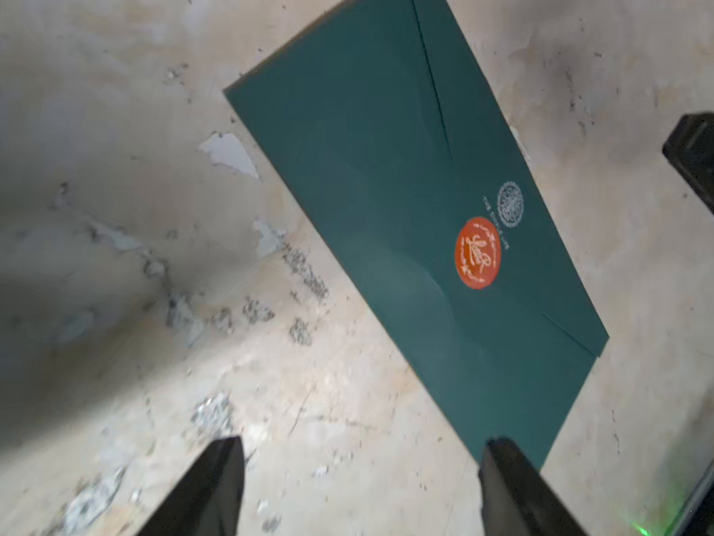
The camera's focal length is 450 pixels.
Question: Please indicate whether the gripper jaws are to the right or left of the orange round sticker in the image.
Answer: left

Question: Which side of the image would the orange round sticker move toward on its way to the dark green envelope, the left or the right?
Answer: left

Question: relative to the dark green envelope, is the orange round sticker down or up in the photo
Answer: down

